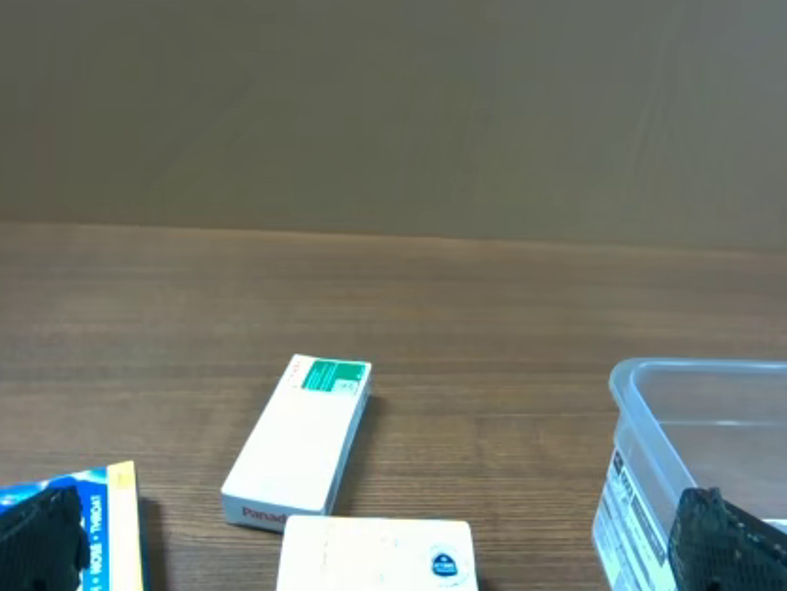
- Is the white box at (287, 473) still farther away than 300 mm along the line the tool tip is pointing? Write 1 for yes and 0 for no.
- 0
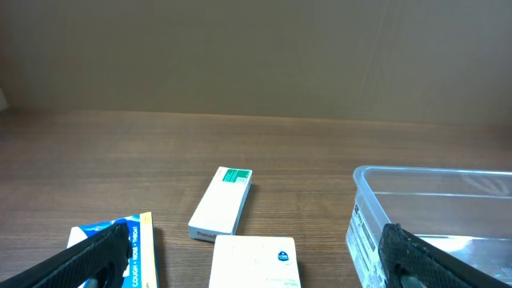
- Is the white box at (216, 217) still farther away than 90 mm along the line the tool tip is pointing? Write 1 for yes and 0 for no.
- 1
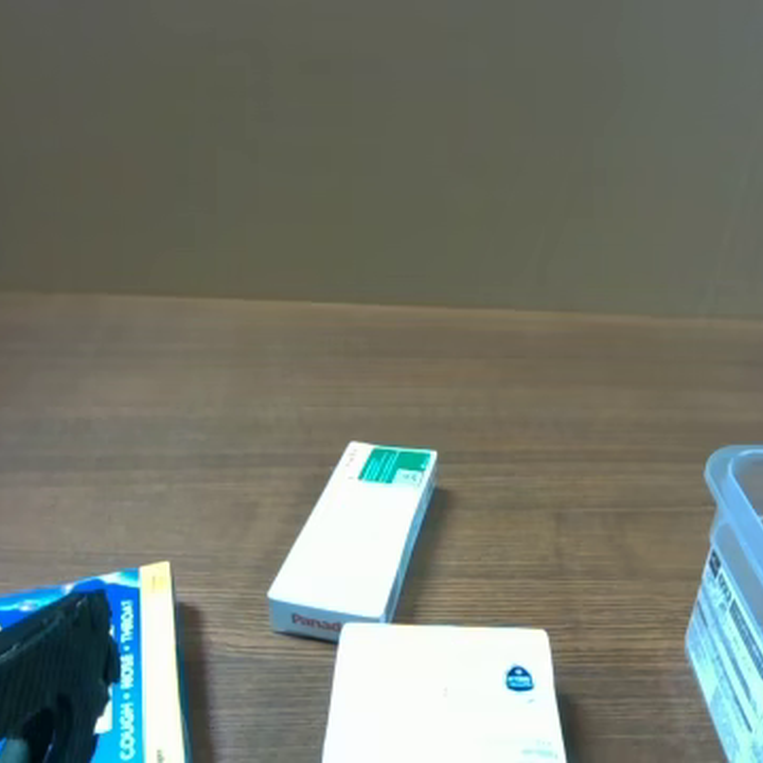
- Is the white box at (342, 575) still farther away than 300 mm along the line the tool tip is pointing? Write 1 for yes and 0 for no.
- 0
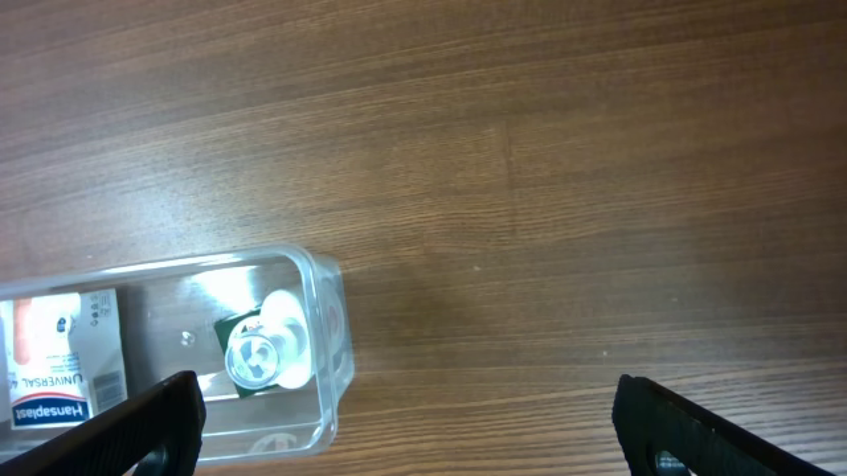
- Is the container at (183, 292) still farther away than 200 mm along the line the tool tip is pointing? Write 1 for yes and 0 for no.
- 1
